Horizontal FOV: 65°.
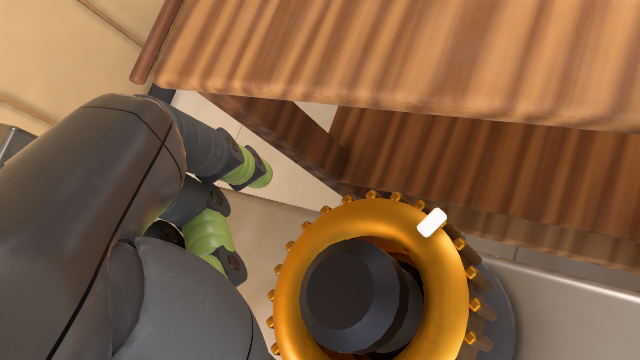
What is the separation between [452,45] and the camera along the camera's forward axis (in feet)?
1.387

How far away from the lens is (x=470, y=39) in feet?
1.365

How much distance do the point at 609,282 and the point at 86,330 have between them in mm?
1175

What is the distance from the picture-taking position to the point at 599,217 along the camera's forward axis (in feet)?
2.185

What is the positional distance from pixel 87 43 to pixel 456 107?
1.700 m

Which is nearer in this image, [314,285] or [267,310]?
[314,285]

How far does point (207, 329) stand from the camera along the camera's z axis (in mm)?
99

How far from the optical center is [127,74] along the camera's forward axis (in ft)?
6.254

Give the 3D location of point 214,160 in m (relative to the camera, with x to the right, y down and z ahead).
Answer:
(-0.036, -0.007, 0.168)

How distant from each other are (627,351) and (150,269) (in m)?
0.291

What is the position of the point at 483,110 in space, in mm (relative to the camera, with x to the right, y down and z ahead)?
(129, -55, 395)

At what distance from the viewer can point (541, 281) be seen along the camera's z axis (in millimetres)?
318

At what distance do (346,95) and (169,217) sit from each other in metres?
0.320

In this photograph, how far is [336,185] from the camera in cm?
94.2

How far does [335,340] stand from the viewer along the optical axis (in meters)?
0.229

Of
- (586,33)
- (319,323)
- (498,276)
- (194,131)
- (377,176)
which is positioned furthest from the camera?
(377,176)

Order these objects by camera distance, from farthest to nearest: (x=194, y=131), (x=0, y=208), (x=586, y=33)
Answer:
(x=586, y=33) > (x=194, y=131) > (x=0, y=208)

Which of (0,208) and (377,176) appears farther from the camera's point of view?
(377,176)

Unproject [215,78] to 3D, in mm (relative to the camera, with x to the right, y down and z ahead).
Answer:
(-119, -116, 567)

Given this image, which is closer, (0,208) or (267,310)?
(0,208)

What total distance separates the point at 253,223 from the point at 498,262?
216 millimetres

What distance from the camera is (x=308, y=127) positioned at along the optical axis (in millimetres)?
803

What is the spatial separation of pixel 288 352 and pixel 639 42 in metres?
0.315
